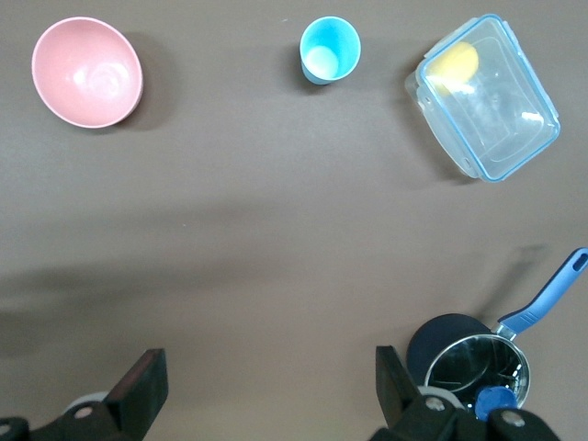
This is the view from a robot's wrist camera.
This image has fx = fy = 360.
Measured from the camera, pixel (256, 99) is 0.525 m away.
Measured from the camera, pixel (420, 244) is 0.583 m away.
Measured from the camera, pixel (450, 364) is 0.588 m away.
